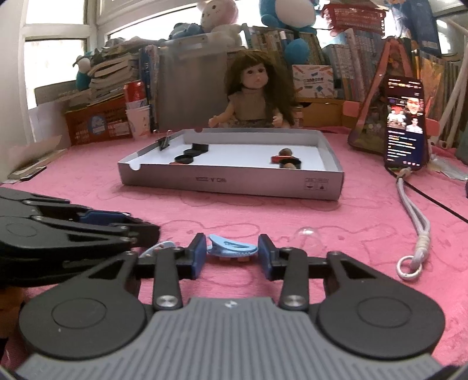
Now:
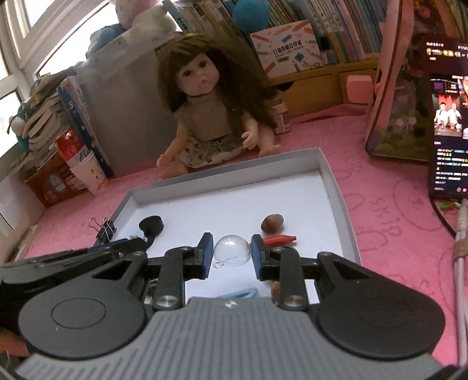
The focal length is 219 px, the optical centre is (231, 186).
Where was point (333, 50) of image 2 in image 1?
[342, 89]
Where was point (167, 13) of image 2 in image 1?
[241, 32]
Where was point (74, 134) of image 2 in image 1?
[143, 86]
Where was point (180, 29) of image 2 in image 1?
[246, 46]
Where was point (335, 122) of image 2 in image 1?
[332, 134]
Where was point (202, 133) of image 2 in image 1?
[243, 115]
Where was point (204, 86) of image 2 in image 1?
[257, 83]
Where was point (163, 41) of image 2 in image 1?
[233, 49]
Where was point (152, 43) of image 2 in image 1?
[226, 48]
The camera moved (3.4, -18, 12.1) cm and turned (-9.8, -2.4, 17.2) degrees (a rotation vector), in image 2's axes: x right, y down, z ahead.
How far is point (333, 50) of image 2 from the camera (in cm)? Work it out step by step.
Match in image 1: (342, 89)
Lens distortion: too large to triangulate
Depth ≈ 32.1 cm
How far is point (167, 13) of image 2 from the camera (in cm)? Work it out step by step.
Match in image 1: (241, 32)
Lens distortion: too large to triangulate
Depth ≈ 35.9 cm
